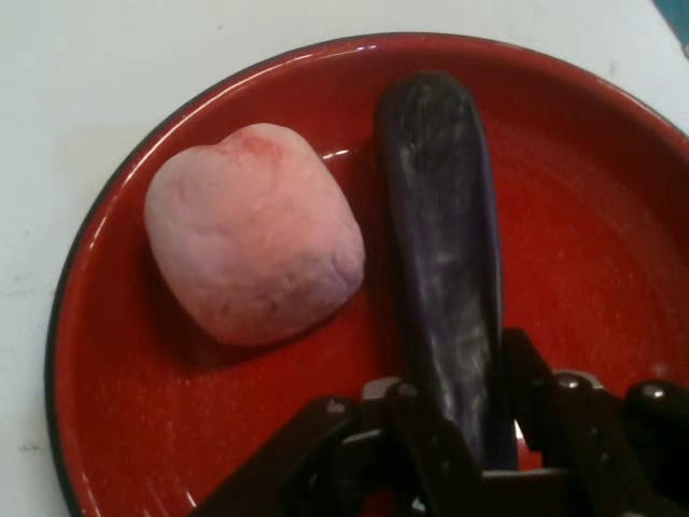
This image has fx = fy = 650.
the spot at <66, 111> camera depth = 0.28 meters
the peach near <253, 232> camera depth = 0.19 meters
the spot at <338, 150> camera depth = 0.28 meters
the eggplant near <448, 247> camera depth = 0.19 meters
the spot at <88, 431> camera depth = 0.20 meters
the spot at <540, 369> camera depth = 0.15 meters
